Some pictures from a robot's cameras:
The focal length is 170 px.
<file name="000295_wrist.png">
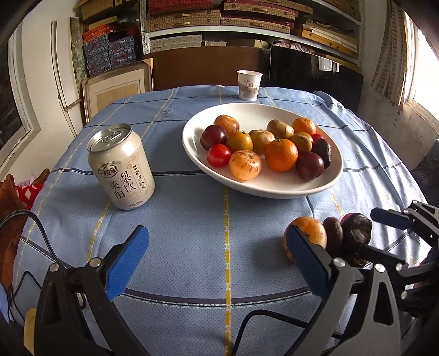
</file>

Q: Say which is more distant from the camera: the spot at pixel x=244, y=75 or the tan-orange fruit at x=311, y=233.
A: The spot at pixel x=244, y=75.
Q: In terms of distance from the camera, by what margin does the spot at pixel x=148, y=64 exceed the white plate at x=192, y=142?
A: 0.693 m.
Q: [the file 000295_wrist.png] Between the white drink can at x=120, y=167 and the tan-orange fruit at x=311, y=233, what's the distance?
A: 0.191 m.
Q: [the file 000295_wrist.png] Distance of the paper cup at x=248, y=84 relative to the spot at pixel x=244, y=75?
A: 0.031 m.
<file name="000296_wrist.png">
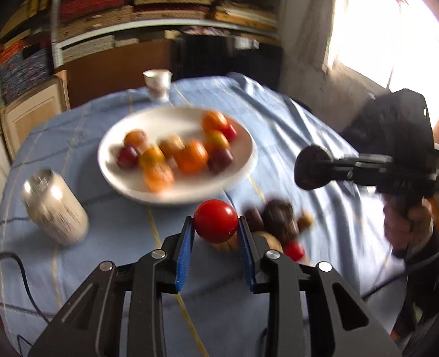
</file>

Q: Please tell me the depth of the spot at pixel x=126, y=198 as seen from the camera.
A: 0.219 m.
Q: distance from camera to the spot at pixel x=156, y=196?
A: 0.204 m.
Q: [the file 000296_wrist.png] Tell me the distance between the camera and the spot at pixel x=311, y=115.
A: 0.464 m.
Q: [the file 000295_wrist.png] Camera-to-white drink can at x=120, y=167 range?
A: 0.144 m.
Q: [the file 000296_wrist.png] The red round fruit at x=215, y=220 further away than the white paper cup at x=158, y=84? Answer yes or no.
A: No.
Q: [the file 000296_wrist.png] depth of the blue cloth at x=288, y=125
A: 0.404 m.
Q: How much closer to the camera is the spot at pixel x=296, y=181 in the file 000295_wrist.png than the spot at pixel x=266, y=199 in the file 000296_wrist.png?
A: 0.040 m.
